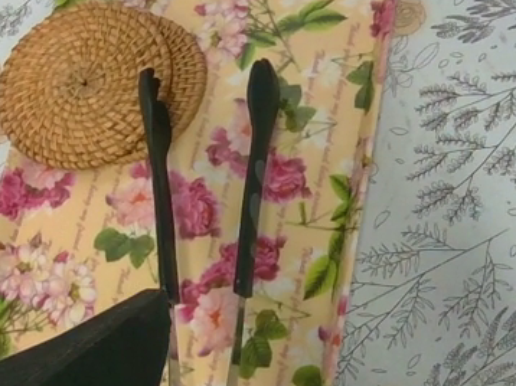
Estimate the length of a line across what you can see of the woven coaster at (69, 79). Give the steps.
Actual size: about 10.4 cm
Edge pixels: (56, 167), (107, 4)
Size in pixels = sqrt((107 - 56)^2 + (167 - 4)^2) = 171 px
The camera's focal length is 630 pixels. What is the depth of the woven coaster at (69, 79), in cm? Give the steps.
Depth = focal length * actual size / size in pixels = 630 * 10.4 / 171 = 38.3 cm
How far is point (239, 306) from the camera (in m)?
0.304
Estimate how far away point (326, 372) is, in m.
0.308
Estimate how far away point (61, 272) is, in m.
0.351
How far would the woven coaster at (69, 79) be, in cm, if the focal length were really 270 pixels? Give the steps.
Depth = focal length * actual size / size in pixels = 270 * 10.4 / 171 = 16.4 cm
